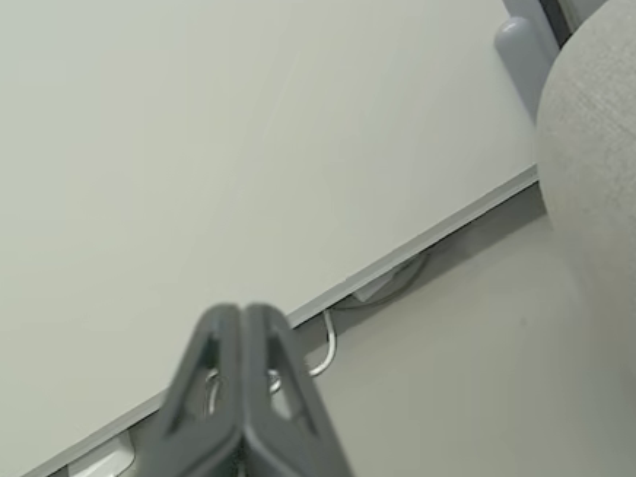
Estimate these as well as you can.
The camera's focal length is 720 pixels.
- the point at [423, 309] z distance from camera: 858 mm
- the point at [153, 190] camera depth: 750 mm
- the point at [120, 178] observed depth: 739 mm
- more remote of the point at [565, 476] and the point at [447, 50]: the point at [447, 50]
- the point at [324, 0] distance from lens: 692 mm
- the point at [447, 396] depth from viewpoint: 743 mm
